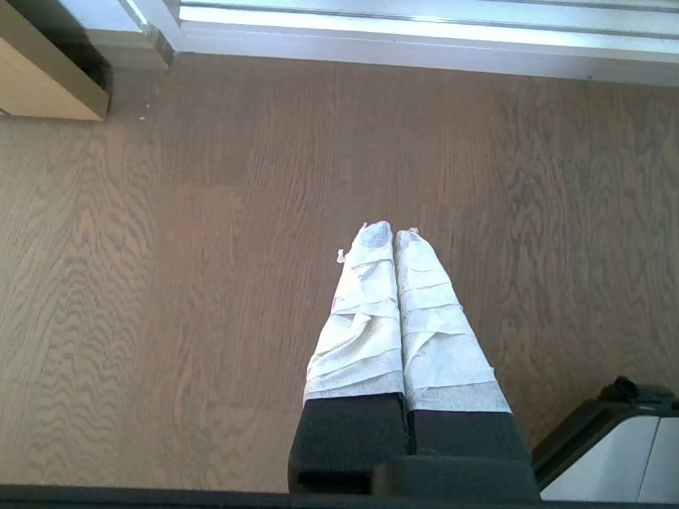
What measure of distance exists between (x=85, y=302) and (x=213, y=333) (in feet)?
0.67

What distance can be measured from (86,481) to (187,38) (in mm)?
671

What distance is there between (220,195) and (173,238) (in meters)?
0.10

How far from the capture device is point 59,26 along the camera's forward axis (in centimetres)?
67.1

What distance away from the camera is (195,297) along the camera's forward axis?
68.0 centimetres

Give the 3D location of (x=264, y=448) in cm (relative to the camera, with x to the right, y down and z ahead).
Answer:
(-10.4, 27.1, 63.8)

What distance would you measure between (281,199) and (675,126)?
1.993ft

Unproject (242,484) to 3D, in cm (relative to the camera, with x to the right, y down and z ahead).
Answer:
(-13.4, 32.0, 63.2)

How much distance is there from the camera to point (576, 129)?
0.69 meters

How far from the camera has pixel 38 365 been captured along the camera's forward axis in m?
0.68

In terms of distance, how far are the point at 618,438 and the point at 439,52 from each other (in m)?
0.56

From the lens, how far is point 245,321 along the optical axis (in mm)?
670

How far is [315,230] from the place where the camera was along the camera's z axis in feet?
2.25

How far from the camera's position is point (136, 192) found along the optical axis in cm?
71.2

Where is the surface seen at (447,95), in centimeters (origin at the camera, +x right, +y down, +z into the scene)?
(16.8, -24.7, 71.2)

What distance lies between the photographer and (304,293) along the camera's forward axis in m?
0.67

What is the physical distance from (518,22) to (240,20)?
40.0 centimetres

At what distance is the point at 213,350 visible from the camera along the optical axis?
26.19 inches
